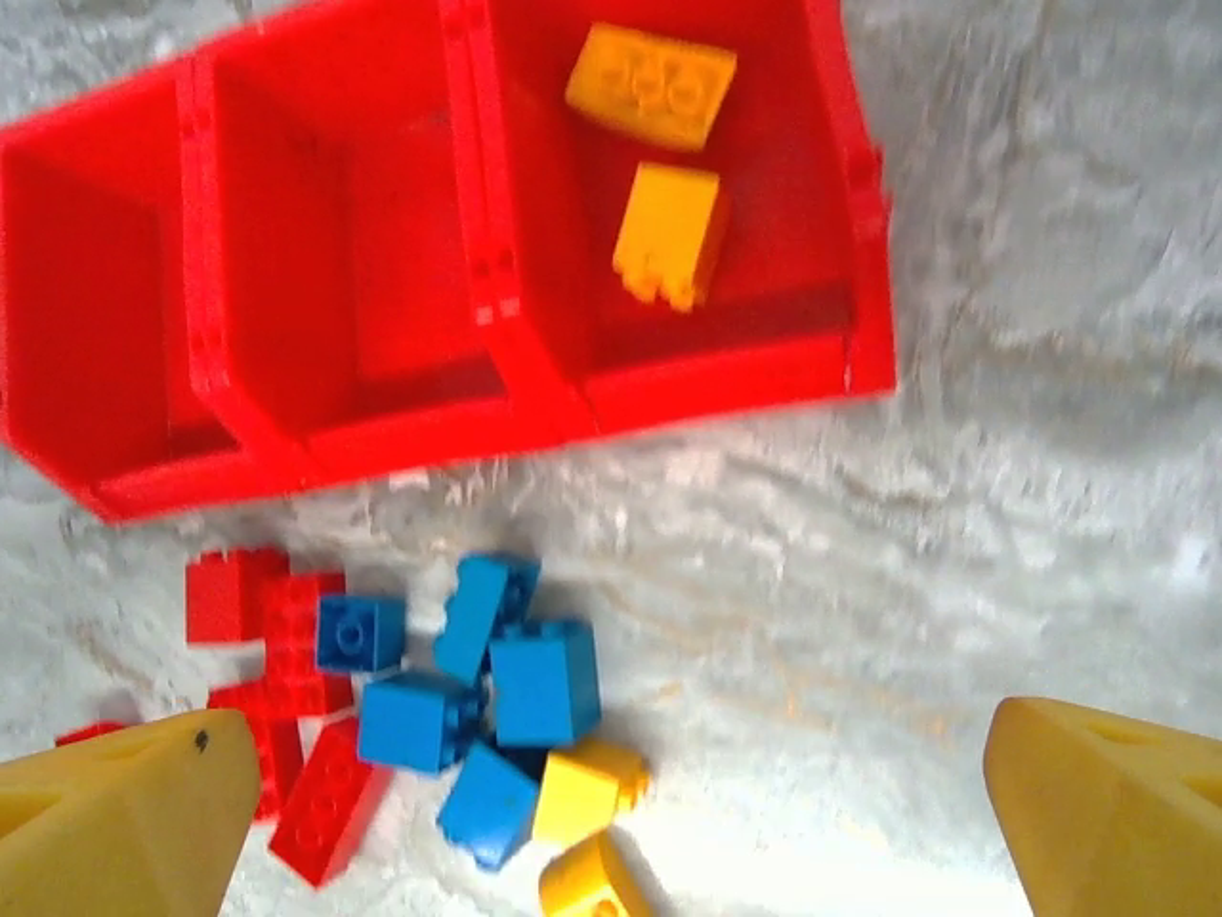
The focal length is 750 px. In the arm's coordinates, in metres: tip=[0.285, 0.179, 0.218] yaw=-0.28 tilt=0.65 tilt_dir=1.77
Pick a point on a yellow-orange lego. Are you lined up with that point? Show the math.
Yellow-orange lego: at (652, 86)
Spot straight below the gripper: (800, 612)
Offset right in the picture ~ -0.043 m
Offset up in the picture ~ 0.206 m
Picture right, in the arm's axes = (cos(yaw), sin(yaw)) = (cos(-0.28), sin(-0.28)) = (0.961, -0.276)
Picture up, in the arm's axes = (-sin(yaw), cos(yaw)) = (0.276, 0.961)
Move = offset right * picture right + offset up * picture up = -0.043 * (0.961, -0.276) + 0.206 * (0.276, 0.961) = (0.016, 0.210) m
Goal = tip + move = (0.285, 0.179) + (0.016, 0.210) = (0.301, 0.389) m
Length of the move = sqrt(0.016**2 + 0.210**2) = 0.211 m
Lined up (within 0.02 m)? 0.211 >= 0.02, so no
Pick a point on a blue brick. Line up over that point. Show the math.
Blue brick: at (422, 717)
Spot straight below the gripper: (800, 612)
Offset right in the picture ~ -0.145 m
Offset up in the picture ~ -0.040 m
Picture right, in the arm's axes = (cos(yaw), sin(yaw)) = (cos(-0.28), sin(-0.28)) = (0.961, -0.276)
Picture up, in the arm's axes = (-sin(yaw), cos(yaw)) = (0.276, 0.961)
Move = offset right * picture right + offset up * picture up = -0.145 * (0.961, -0.276) + (-0.040) * (0.276, 0.961) = (-0.150, 0.002) m
Goal = tip + move = (0.285, 0.179) + (-0.150, 0.002) = (0.135, 0.181) m
Length of the move = sqrt((-0.150)**2 + 0.002**2) = 0.150 m
Already lined up (within 0.02 m)? 0.150 >= 0.02, so no
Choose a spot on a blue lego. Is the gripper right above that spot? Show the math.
Blue lego: at (545, 669)
Spot straight below the gripper: (800, 612)
Offset right in the picture ~ -0.091 m
Offset up in the picture ~ -0.019 m
Picture right, in the arm's axes = (cos(yaw), sin(yaw)) = (cos(-0.28), sin(-0.28)) = (0.961, -0.276)
Picture up, in the arm's axes = (-sin(yaw), cos(yaw)) = (0.276, 0.961)
Move = offset right * picture right + offset up * picture up = -0.091 * (0.961, -0.276) + (-0.019) * (0.276, 0.961) = (-0.093, 0.007) m
Goal = tip + move = (0.285, 0.179) + (-0.093, 0.007) = (0.192, 0.186) m
Length of the move = sqrt((-0.093)**2 + 0.007**2) = 0.093 m
Lined up (within 0.02 m)? 0.093 >= 0.02, so no
